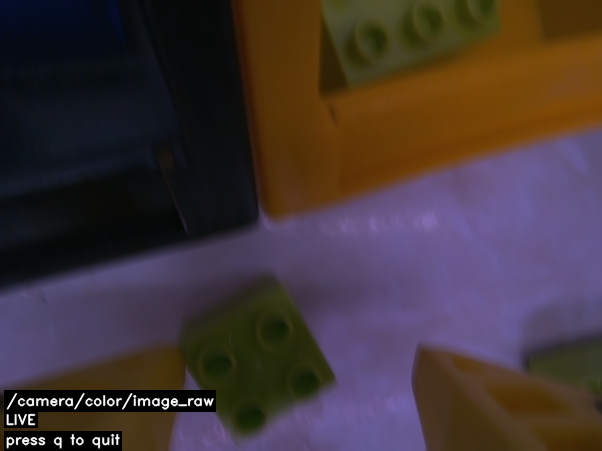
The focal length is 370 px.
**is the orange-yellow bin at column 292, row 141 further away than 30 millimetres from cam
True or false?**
True.

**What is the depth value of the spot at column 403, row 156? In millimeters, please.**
79 millimetres.

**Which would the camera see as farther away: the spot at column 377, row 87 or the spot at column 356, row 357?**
The spot at column 356, row 357.

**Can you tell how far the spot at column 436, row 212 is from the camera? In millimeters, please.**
124 millimetres.

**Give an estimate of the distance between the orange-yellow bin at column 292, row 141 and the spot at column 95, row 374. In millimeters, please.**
60 millimetres.

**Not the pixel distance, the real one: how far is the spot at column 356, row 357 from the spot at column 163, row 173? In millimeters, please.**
90 millimetres.

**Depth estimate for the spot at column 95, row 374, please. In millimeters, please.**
74 millimetres.

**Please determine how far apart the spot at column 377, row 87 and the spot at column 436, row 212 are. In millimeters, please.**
67 millimetres.

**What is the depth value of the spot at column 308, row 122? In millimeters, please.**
61 millimetres.

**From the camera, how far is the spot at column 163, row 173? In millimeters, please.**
64 millimetres.

